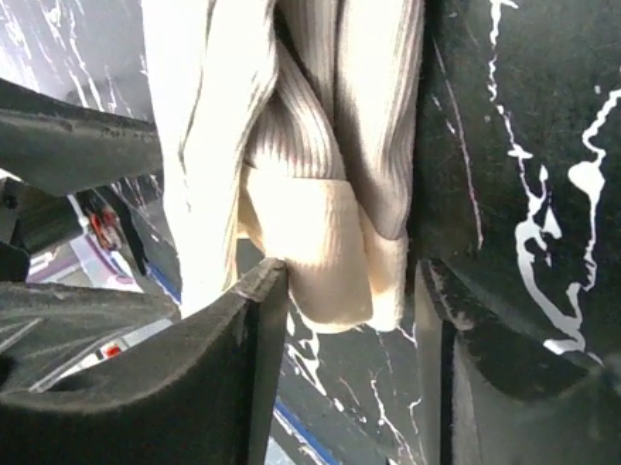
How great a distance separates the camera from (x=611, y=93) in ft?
0.308

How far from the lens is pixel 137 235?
478mm

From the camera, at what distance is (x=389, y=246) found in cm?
15.3

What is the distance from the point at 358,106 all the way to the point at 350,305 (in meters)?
0.051

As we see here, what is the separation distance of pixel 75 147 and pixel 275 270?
11.8cm

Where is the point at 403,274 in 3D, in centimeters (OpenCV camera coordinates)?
(2.5, 1.1, 16.2)

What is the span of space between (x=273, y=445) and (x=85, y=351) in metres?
0.257

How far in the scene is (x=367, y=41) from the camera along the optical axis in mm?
120

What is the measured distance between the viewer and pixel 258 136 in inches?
5.39

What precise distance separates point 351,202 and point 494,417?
0.285ft

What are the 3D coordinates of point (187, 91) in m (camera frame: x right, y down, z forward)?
(-0.028, -0.033, 0.143)

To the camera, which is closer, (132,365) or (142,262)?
(132,365)

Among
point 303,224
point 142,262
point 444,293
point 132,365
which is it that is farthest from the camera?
point 142,262

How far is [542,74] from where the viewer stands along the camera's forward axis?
0.103 metres

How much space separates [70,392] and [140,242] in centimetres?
42.3

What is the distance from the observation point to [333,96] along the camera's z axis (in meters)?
0.134

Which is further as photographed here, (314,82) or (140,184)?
(140,184)

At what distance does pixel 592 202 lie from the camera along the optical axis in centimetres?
10.8

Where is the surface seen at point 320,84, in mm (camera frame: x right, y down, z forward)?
(2, -32, 132)

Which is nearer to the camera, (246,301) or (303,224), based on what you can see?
(246,301)

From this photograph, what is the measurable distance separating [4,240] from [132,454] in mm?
219

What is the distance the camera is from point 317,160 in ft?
0.442

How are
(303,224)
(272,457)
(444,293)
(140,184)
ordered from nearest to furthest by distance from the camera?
(444,293), (303,224), (140,184), (272,457)
